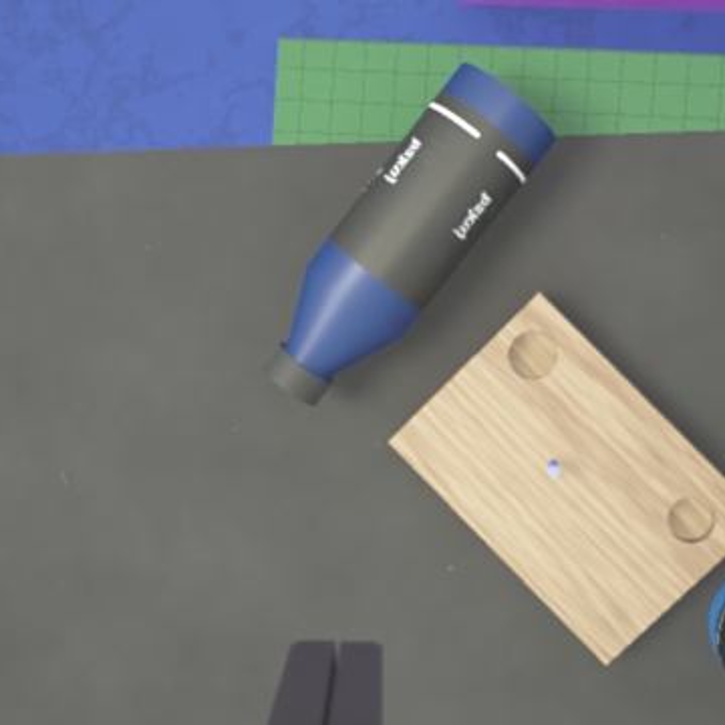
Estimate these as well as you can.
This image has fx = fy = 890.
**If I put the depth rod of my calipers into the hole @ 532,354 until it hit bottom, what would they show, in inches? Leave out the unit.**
0.3

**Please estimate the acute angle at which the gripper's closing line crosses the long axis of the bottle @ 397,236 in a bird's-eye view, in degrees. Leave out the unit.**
53

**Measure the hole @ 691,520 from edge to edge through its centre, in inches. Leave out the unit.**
0.8

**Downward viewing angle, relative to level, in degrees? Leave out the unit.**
79

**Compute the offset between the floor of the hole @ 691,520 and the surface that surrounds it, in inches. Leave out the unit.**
0.3

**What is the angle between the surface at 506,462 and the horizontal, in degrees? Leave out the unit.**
0

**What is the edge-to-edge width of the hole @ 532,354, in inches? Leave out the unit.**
0.9

